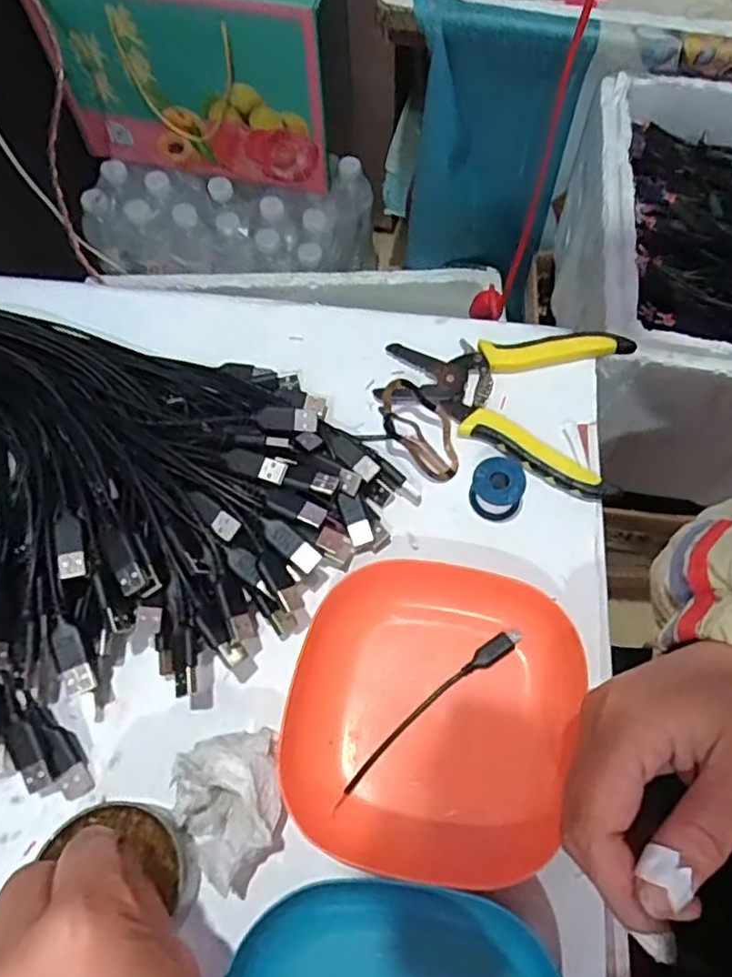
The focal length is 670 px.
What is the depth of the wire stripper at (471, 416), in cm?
42.9
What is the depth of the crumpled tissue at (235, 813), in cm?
30.2
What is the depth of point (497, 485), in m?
0.376
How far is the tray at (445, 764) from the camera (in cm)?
33.1
